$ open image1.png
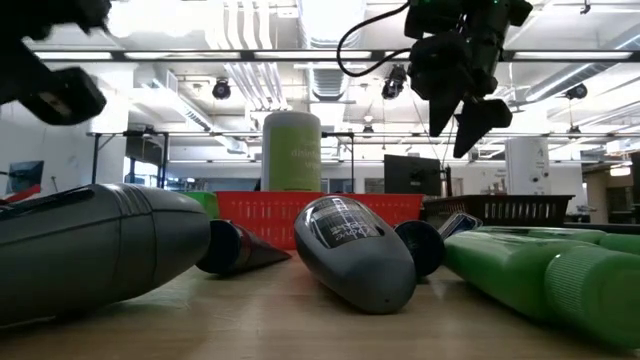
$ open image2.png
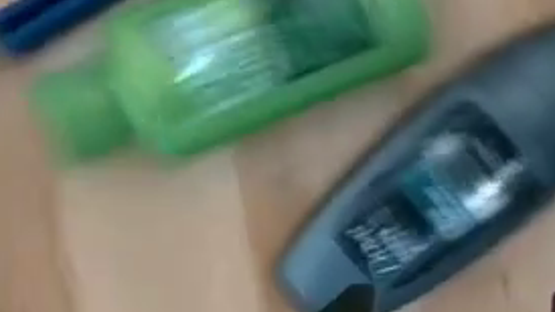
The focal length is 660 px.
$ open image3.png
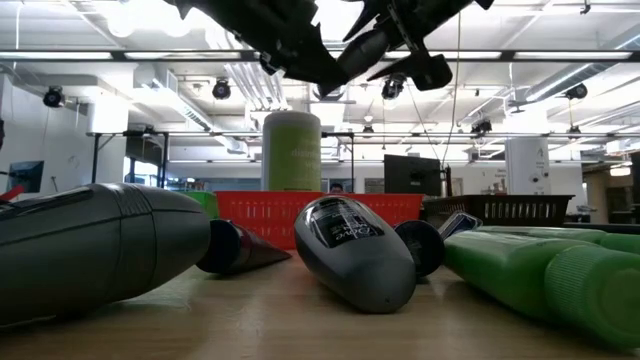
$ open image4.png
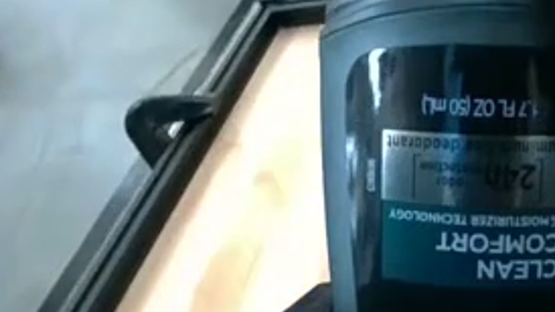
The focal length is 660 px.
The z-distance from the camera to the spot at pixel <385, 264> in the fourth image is 81 millimeters.
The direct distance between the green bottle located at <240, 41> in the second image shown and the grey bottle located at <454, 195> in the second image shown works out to 65 millimeters.
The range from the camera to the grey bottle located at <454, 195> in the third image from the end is 165 millimeters.
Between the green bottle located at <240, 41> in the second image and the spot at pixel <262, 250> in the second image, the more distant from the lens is the spot at pixel <262, 250> in the second image.
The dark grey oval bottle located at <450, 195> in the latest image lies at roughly 75 millimeters from the camera.
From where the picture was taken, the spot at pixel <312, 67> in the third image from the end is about 168 millimeters away.
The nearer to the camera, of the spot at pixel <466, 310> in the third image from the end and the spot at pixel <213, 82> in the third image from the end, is the spot at pixel <213, 82> in the third image from the end.
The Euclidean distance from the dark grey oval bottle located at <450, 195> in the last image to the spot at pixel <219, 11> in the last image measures 2773 millimeters.
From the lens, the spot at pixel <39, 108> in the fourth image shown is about 2781 millimeters away.
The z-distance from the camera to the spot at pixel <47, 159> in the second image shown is 177 millimeters.
